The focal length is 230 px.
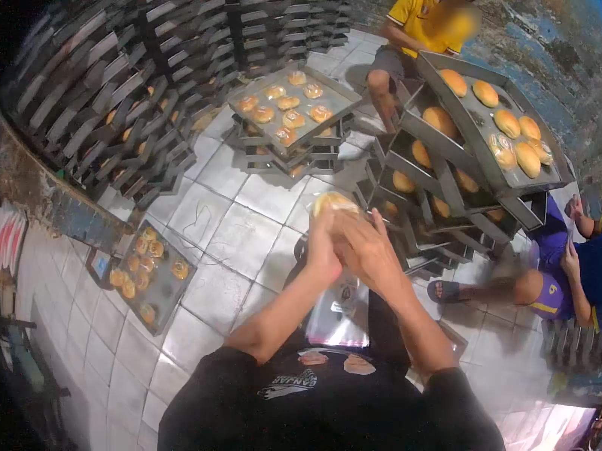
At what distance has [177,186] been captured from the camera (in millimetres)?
1173

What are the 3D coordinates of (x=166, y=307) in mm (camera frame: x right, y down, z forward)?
(-681, 401, 960)

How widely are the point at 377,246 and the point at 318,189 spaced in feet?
2.754

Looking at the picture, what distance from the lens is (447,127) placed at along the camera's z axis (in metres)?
0.415

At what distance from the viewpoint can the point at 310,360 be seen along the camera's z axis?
0.366m

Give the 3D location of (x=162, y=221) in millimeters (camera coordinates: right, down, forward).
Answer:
(-770, -18, 1109)

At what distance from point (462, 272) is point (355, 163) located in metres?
0.828

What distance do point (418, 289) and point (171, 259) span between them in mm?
1231

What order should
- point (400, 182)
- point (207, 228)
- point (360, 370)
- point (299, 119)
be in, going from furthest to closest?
point (207, 228) → point (299, 119) → point (400, 182) → point (360, 370)

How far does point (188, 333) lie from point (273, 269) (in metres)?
0.539

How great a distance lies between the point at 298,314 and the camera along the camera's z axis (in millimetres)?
389

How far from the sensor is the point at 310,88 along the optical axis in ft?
3.154

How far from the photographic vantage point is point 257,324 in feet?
1.216

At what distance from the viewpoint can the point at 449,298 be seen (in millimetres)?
941

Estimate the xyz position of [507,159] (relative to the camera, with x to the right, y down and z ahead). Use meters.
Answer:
(0.430, -0.140, 0.324)

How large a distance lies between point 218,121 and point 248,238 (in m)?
0.844

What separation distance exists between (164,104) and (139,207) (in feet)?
1.981

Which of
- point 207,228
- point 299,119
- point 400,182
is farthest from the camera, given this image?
point 207,228

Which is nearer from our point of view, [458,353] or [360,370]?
[360,370]

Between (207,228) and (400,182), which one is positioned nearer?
(400,182)

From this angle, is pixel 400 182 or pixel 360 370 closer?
pixel 360 370

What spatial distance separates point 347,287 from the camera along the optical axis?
1.703ft

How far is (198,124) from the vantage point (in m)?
1.298
